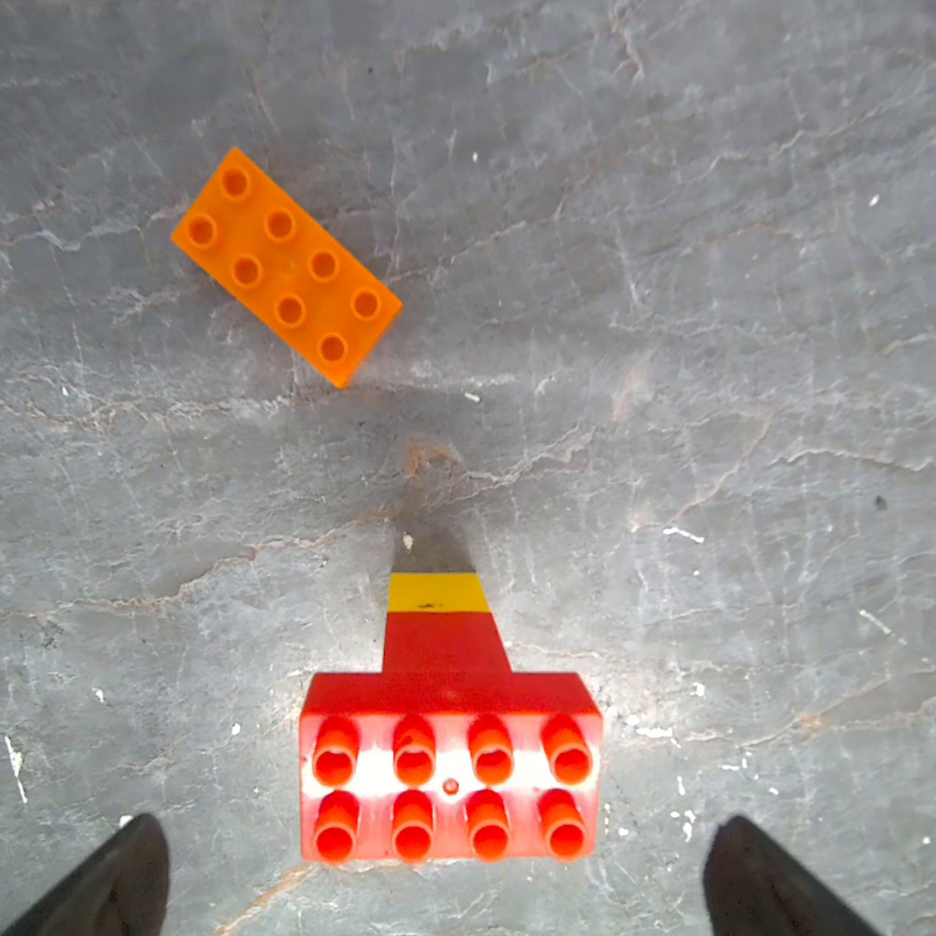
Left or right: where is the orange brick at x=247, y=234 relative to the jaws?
left
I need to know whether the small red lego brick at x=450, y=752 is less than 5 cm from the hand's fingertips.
yes
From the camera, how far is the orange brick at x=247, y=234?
~17.7 cm
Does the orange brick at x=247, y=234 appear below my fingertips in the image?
no
